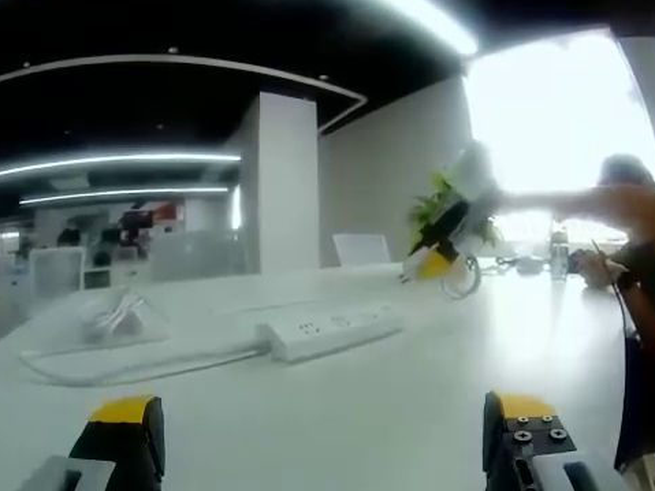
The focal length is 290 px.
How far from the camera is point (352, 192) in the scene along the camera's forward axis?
3.423 metres

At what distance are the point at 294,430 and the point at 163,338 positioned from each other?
0.898 feet

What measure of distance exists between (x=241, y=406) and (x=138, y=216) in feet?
14.863

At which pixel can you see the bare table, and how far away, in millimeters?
(331, 469), 129 millimeters

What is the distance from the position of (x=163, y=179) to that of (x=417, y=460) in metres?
4.733

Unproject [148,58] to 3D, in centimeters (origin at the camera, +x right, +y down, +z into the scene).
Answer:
(-151.6, -166.9, 175.5)

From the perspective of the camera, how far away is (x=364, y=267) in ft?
4.089

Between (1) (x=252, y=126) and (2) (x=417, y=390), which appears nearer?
(2) (x=417, y=390)

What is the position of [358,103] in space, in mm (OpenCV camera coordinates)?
(375, -1655, 3065)

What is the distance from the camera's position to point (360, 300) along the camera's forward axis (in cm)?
59.5

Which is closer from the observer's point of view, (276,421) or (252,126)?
(276,421)

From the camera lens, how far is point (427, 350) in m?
0.304

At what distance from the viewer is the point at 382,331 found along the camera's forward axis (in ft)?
1.188

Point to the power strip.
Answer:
(331, 330)

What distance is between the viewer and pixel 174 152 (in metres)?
3.690

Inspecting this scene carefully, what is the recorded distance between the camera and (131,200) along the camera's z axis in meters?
3.650

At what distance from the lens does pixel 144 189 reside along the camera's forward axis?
3.731 metres

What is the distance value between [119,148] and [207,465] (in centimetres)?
449.8

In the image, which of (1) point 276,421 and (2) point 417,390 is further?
(2) point 417,390
